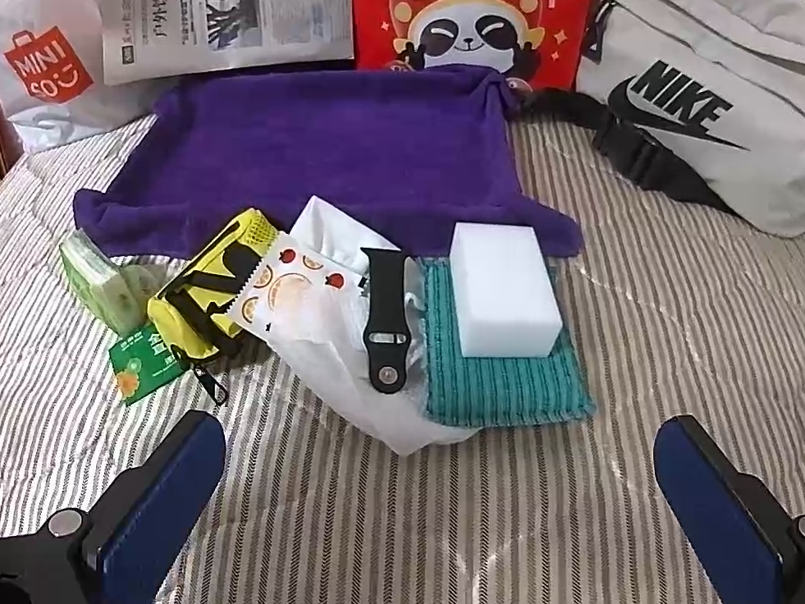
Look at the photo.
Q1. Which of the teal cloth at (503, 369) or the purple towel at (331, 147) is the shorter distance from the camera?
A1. the teal cloth

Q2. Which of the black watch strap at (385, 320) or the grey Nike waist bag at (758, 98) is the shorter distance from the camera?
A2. the black watch strap

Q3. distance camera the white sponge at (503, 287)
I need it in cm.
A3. 27.6 cm

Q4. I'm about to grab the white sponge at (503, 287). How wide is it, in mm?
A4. 55 mm

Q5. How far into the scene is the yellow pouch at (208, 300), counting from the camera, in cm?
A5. 28.9 cm

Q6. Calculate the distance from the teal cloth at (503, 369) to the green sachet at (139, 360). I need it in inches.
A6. 9.3 in

